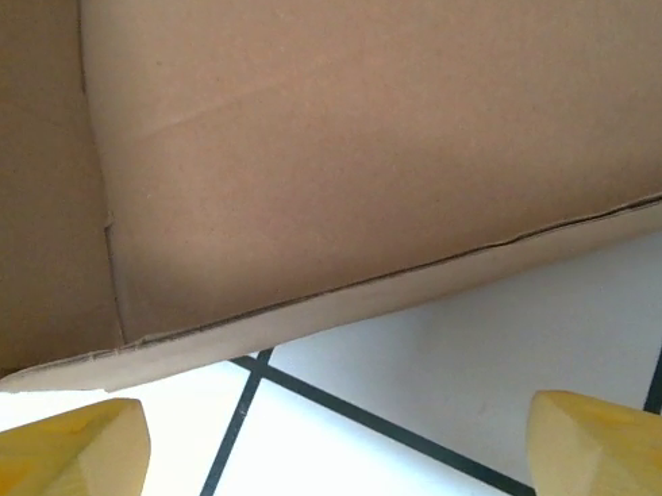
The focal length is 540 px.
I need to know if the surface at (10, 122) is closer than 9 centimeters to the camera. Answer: No.
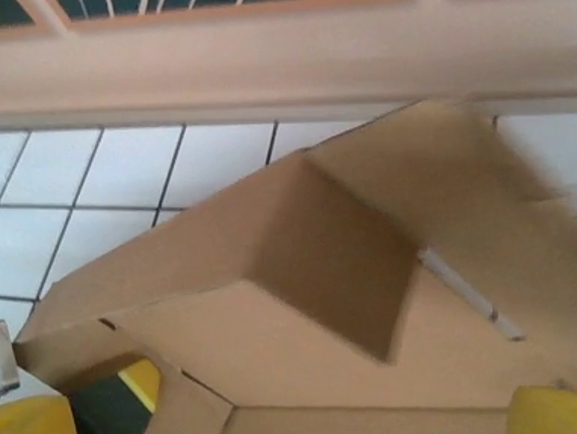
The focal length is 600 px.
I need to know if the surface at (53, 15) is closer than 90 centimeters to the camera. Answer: Yes.
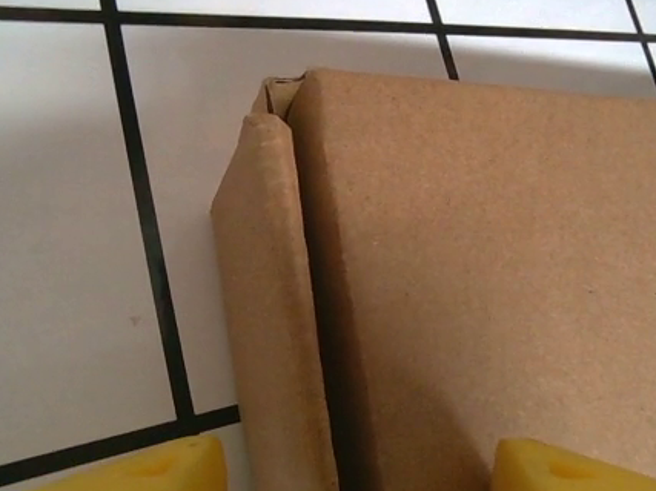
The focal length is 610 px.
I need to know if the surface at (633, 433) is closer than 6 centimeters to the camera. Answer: No.
